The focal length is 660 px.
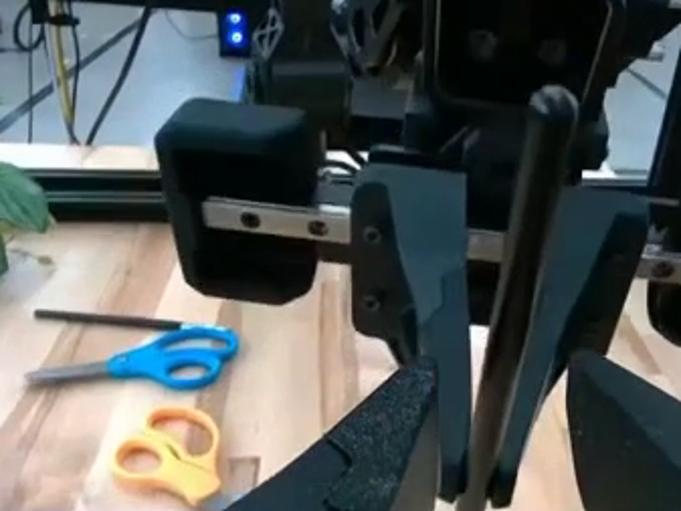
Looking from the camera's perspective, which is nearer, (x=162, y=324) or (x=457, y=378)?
(x=457, y=378)

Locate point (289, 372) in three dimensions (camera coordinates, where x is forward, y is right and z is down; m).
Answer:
(0.432, -0.031, 0.076)

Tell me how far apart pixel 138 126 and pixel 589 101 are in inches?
119.45

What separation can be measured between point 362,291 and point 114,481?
23.7 centimetres

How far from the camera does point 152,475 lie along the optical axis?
35.3 centimetres

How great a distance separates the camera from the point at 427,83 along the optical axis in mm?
181

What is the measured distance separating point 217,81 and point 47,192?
312.2 centimetres

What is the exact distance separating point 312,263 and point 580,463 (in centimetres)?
13.5

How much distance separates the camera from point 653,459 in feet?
0.217

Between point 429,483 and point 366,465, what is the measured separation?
2.5cm

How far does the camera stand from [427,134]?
188 mm

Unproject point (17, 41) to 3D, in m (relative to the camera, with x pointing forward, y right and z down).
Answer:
(3.969, -1.777, -1.196)

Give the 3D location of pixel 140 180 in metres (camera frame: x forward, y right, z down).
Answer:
(0.646, -0.182, -0.069)

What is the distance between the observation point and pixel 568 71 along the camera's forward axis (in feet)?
0.556

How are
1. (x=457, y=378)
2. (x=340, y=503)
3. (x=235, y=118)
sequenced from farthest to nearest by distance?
(x=235, y=118)
(x=457, y=378)
(x=340, y=503)

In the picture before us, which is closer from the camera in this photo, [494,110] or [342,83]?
[494,110]

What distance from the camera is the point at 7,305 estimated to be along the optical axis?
0.500 m

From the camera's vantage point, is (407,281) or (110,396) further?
(110,396)

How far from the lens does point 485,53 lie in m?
0.171

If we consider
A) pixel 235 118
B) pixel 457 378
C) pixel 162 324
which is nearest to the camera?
pixel 457 378

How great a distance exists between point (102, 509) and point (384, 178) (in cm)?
26.3

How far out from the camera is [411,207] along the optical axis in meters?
0.163

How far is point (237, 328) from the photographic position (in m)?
0.473
